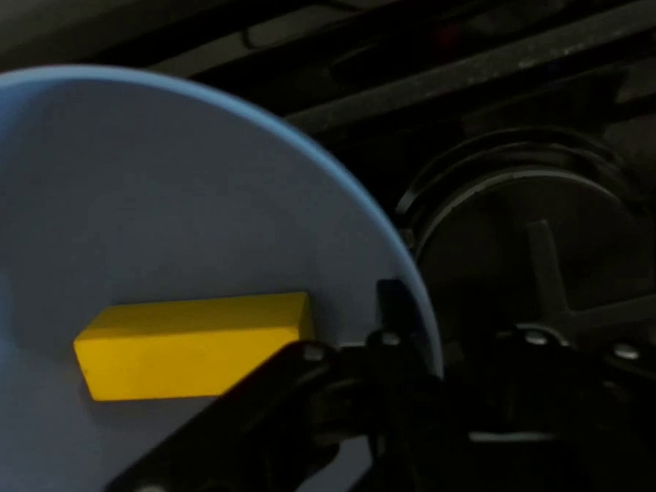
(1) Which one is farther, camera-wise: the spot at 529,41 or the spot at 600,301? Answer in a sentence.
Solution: The spot at 600,301, it's more distant.
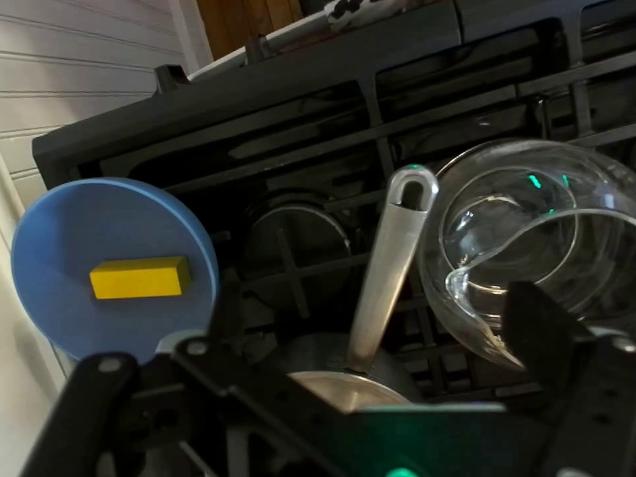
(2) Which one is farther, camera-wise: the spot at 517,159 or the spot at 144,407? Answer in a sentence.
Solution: The spot at 517,159, it's more distant.
